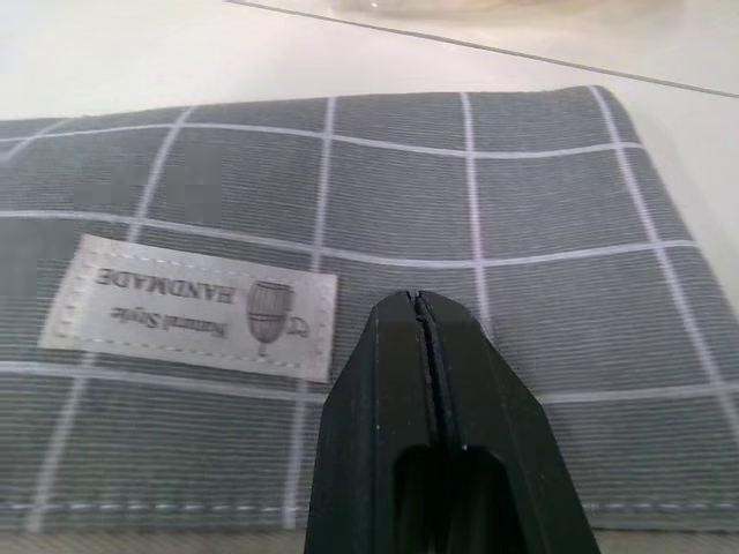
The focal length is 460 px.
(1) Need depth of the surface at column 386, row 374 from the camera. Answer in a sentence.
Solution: The surface at column 386, row 374 sits 67 millimetres from the camera.
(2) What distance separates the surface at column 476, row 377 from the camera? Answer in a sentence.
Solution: Along the camera's viewing axis, the surface at column 476, row 377 is 67 millimetres out.
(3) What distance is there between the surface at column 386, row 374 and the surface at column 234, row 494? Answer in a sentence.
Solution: The vector from the surface at column 386, row 374 to the surface at column 234, row 494 has a length of 36 millimetres.
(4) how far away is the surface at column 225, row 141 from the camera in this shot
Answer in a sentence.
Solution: The depth of the surface at column 225, row 141 is 116 millimetres.
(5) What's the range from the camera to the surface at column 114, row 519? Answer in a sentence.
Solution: The camera is separated from the surface at column 114, row 519 by 74 millimetres.
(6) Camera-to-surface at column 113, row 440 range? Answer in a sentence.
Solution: The estimated depth of the surface at column 113, row 440 from the camera is 79 millimetres.
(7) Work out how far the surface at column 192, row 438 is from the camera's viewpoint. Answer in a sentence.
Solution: Relative to the camera, the surface at column 192, row 438 sits at a depth of 81 millimetres.
